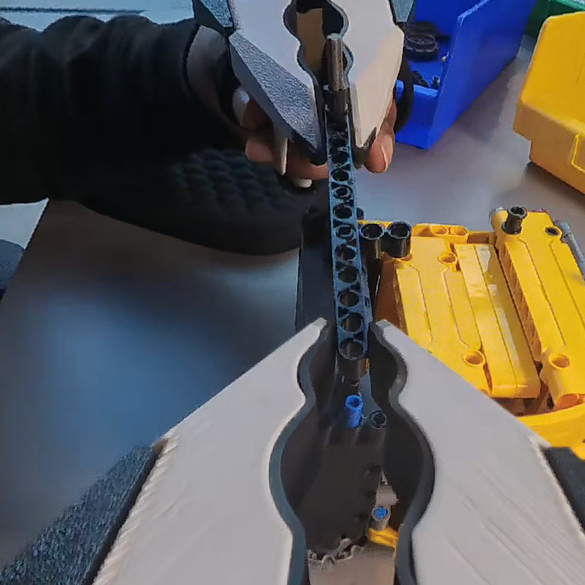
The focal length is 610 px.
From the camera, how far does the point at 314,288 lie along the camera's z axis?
0.20m

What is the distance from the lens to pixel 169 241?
1.387ft

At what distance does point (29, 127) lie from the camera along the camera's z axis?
393 millimetres

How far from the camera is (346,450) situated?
0.17m

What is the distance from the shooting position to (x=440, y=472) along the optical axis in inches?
3.36

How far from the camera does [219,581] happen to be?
7.0 centimetres

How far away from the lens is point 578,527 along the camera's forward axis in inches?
2.89

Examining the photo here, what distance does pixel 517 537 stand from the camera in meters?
0.07

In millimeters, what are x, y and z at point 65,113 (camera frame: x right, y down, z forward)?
(-124, -95, 387)

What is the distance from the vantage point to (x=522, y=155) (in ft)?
1.69
